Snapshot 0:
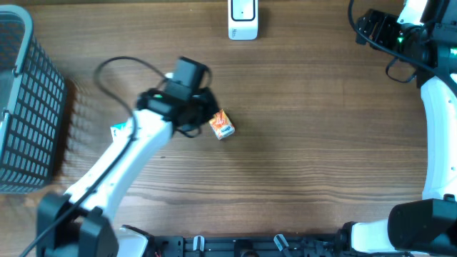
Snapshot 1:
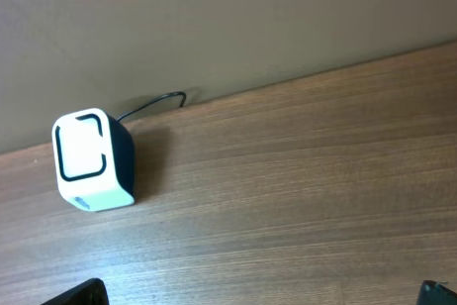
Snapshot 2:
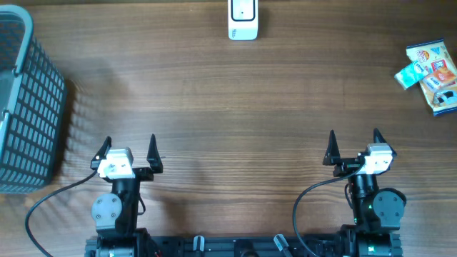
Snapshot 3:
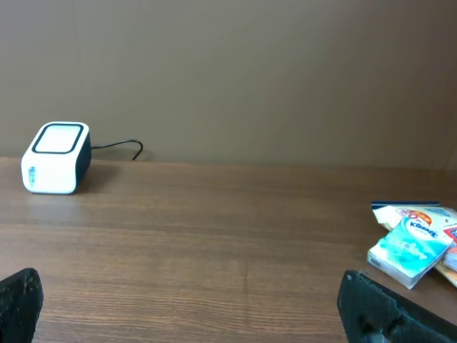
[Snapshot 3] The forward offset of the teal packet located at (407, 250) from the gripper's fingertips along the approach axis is 21.0 cm.
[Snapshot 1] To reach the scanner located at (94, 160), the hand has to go left.
